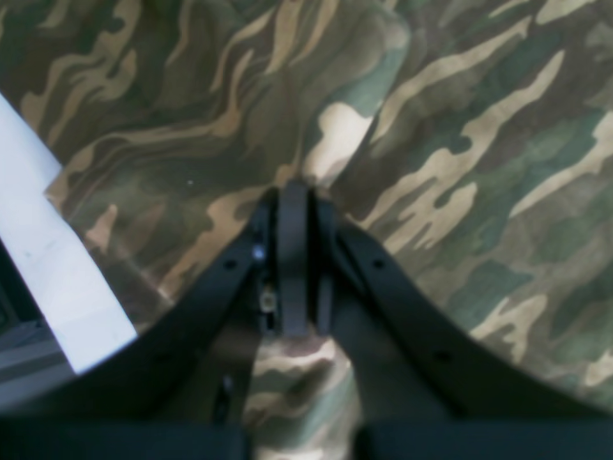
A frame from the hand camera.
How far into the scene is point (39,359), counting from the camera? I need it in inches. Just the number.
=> 8.9
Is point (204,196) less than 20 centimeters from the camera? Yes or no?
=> yes
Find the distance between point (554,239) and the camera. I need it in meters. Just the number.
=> 0.159
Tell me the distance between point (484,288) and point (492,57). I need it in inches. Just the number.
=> 4.4
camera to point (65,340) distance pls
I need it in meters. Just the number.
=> 0.186
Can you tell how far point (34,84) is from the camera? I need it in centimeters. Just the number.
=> 19.2
